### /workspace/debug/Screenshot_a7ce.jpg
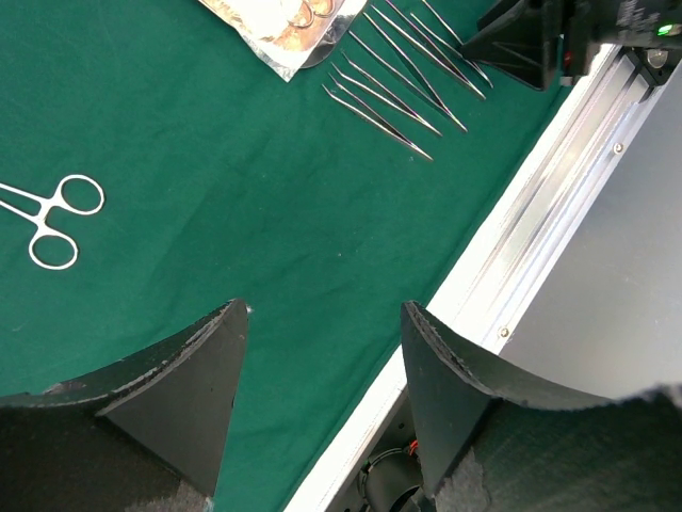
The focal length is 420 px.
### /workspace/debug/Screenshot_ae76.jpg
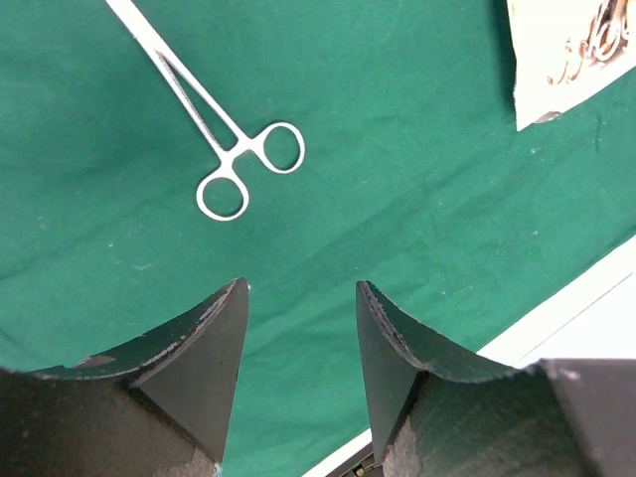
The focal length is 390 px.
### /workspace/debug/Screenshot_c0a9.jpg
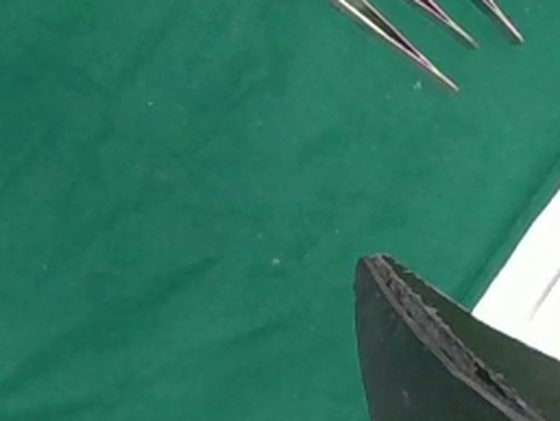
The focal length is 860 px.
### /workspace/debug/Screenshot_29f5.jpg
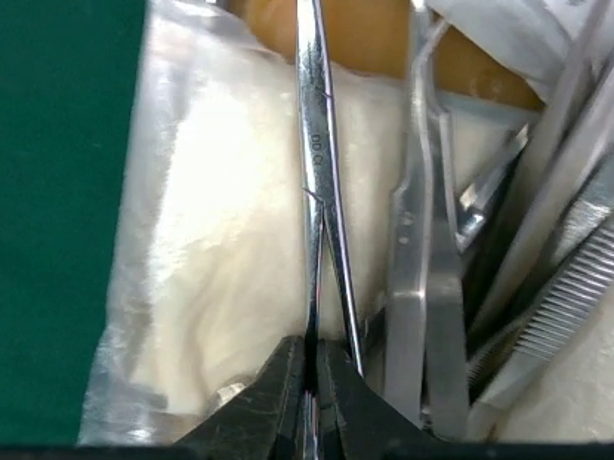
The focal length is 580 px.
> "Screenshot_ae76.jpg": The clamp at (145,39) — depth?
It's about 18.2 cm away.
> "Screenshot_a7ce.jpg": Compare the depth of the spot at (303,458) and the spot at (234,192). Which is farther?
The spot at (303,458), I'd say.
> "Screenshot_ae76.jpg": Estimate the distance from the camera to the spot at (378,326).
I'd say 9.7 cm.
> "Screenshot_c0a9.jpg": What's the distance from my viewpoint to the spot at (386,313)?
About 12.7 cm.
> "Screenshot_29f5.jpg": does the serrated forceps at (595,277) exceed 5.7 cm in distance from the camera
Yes.
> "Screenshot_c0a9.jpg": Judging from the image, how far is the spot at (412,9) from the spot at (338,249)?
roughly 11.8 cm
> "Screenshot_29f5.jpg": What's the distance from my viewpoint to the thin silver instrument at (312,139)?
Estimated at 13.2 cm.
